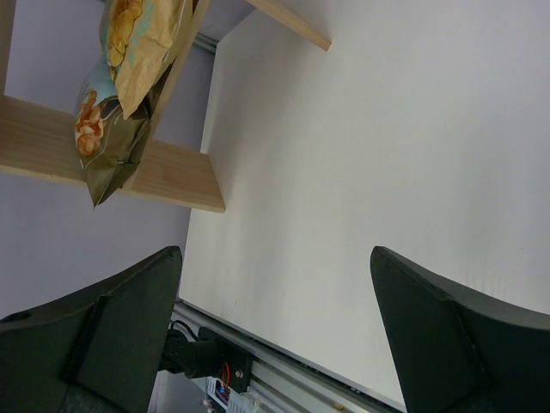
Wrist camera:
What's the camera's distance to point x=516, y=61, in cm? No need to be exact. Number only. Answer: 32
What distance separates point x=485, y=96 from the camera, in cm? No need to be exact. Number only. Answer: 33
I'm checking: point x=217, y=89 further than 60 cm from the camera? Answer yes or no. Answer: Yes
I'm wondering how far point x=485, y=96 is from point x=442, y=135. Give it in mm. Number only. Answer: 53
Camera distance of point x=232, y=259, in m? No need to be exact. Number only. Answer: 0.68
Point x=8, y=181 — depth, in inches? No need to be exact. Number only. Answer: 27
